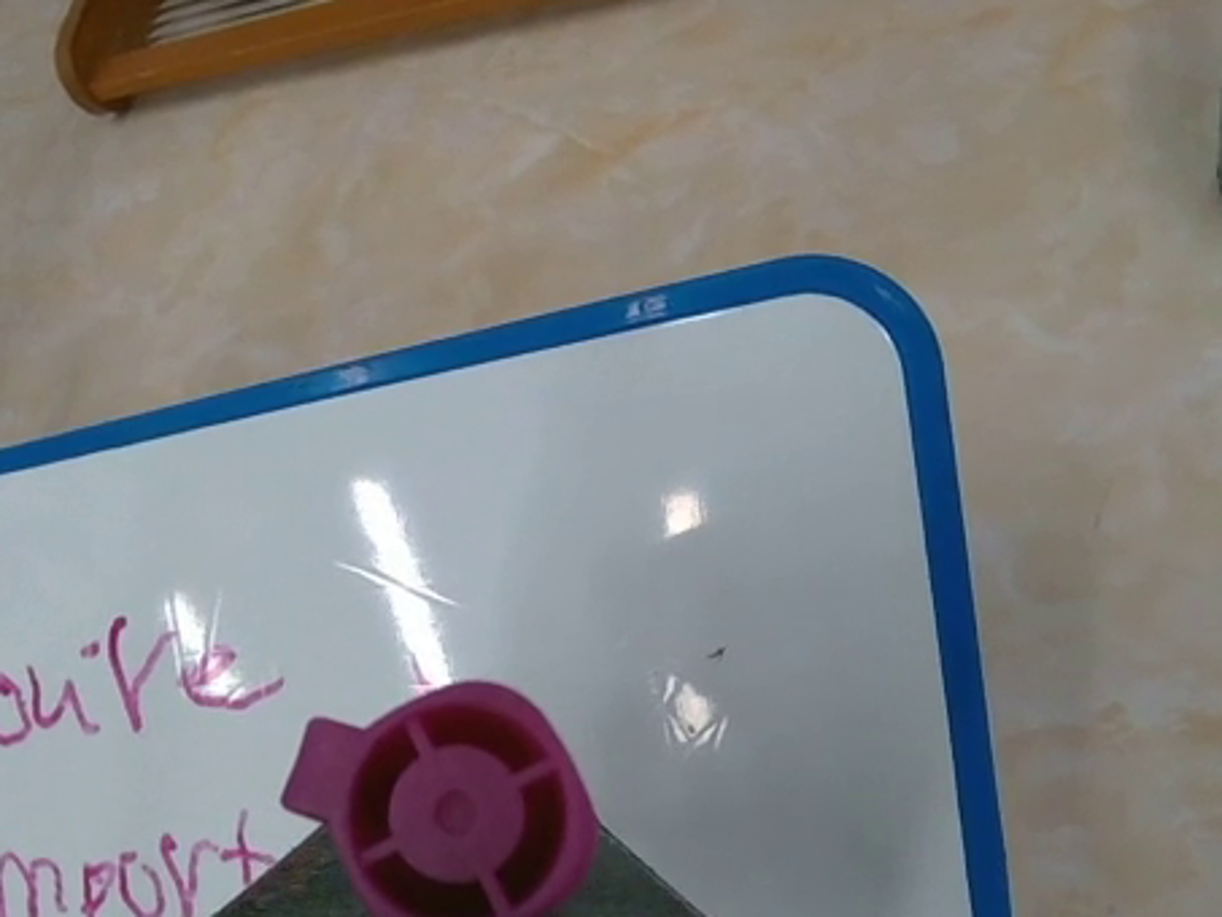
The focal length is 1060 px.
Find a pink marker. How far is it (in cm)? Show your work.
Position in the image: (457, 813)
Endpoints: (352, 878), (547, 724)
Size in pixels = sqrt((547 - 352)^2 + (878 - 724)^2) = 248 px
Physical size: about 1.7 cm
Distance = focal length * physical size / size in pixels = 1060 * 1.7 / 248 = 7.3 cm
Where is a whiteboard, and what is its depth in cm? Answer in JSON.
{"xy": [667, 511], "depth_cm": 18.3}
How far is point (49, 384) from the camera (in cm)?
47.7
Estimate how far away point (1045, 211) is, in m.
0.311
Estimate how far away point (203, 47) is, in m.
0.478
